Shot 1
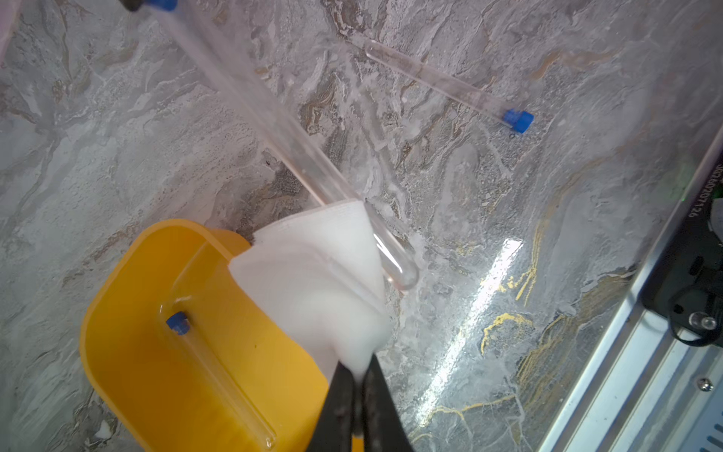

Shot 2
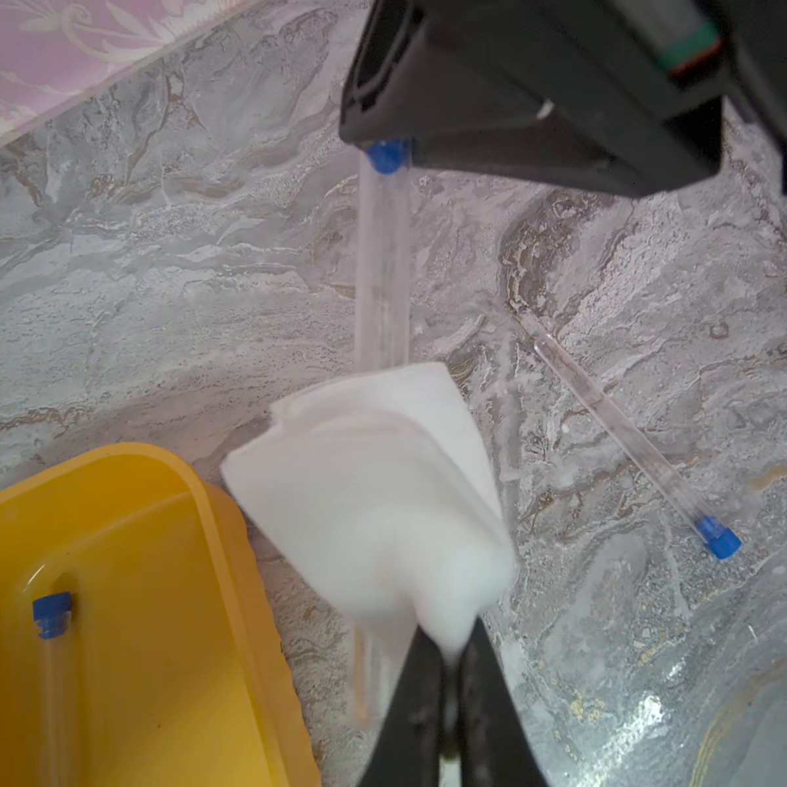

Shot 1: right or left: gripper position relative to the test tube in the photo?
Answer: left
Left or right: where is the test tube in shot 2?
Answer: right
